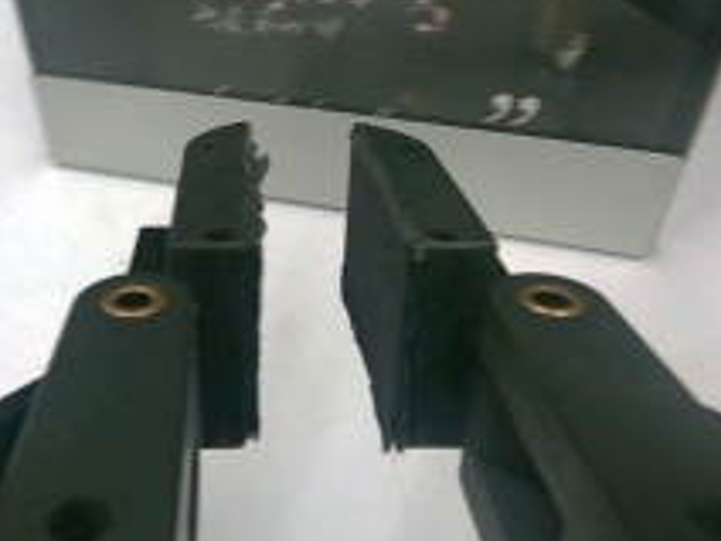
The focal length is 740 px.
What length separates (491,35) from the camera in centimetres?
15.4

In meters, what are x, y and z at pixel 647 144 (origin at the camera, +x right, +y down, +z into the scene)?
(0.060, -0.027, 0.166)

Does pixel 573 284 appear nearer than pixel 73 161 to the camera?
Yes

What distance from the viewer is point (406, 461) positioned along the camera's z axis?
0.520ft

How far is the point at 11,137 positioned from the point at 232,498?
13.0 centimetres

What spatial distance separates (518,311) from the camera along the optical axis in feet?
0.266

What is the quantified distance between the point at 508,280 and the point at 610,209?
10.1 cm

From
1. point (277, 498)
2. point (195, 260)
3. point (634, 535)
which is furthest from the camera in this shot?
point (277, 498)

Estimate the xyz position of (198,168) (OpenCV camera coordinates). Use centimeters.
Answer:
(-2.1, -1.3, 9.5)

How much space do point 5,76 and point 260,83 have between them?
0.107 m

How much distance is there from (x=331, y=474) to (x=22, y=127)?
0.460ft

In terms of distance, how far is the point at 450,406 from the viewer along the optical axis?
92 mm

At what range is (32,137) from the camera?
209mm

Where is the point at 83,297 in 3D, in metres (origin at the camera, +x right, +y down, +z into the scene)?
(-0.028, 0.003, 0.072)

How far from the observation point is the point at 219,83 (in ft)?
0.570

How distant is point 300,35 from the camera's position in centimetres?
16.1

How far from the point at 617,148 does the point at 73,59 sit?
0.131 metres

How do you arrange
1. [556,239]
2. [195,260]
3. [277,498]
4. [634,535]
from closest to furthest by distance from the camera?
[634,535] → [195,260] → [277,498] → [556,239]

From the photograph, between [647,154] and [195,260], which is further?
[647,154]

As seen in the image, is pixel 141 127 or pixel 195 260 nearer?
pixel 195 260

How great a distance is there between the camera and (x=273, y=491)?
0.506ft

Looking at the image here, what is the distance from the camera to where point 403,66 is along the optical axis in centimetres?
16.2
